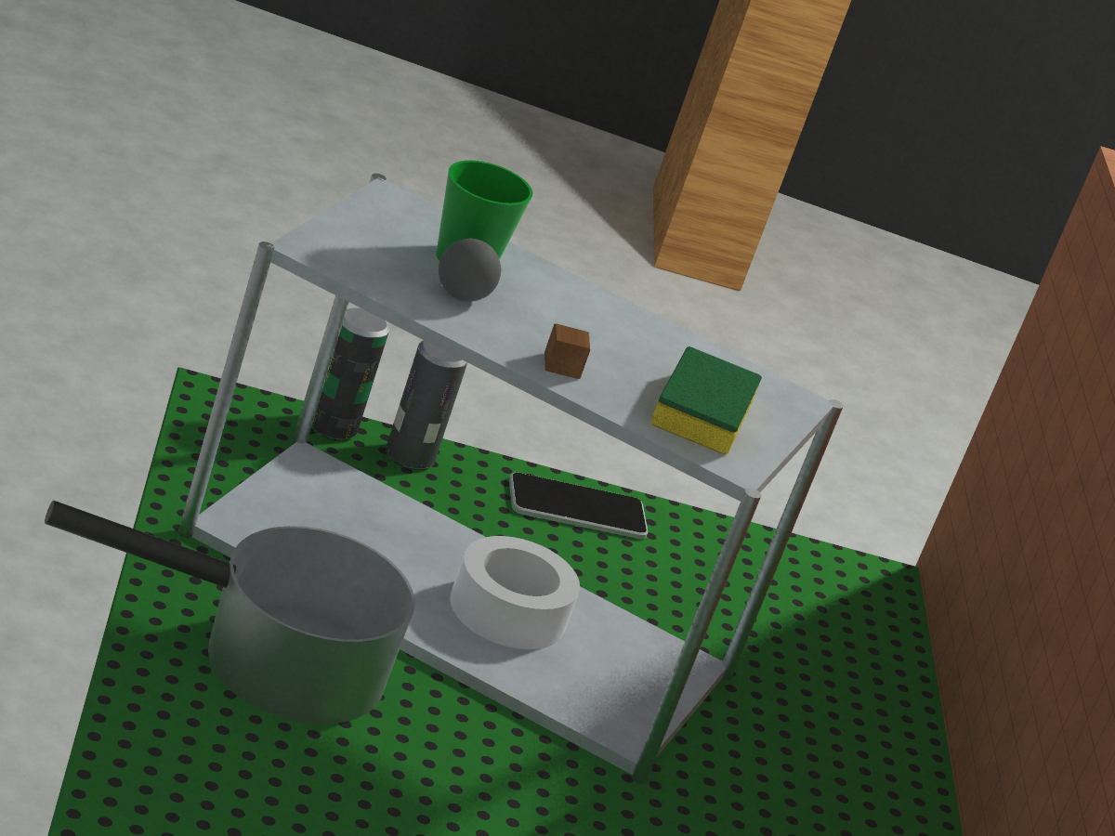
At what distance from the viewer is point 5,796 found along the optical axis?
11.374 feet

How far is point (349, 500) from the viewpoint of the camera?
281.5 centimetres

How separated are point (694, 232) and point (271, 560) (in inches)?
105.56

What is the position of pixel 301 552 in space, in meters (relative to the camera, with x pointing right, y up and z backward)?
(-0.235, -0.123, -2.612)

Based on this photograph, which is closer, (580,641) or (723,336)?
(580,641)

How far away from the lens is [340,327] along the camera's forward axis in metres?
2.813

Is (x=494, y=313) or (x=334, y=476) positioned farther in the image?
(x=334, y=476)

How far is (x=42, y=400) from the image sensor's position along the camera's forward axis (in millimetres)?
4238

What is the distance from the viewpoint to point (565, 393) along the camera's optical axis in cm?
248.4

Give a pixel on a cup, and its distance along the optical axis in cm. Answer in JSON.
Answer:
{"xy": [481, 204], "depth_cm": 256.7}

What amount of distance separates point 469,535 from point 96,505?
4.427 feet

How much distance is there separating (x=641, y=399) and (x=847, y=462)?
2.349 m

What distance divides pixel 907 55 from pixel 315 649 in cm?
329.6

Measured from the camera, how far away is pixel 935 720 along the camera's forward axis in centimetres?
281.9

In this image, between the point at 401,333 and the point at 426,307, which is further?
the point at 401,333

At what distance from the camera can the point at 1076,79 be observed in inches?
215.60

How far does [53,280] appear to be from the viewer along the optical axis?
454.7cm

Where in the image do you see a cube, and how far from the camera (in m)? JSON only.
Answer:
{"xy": [567, 351], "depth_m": 2.497}

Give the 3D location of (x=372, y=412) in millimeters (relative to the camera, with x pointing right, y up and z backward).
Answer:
(-293, 8, -4494)
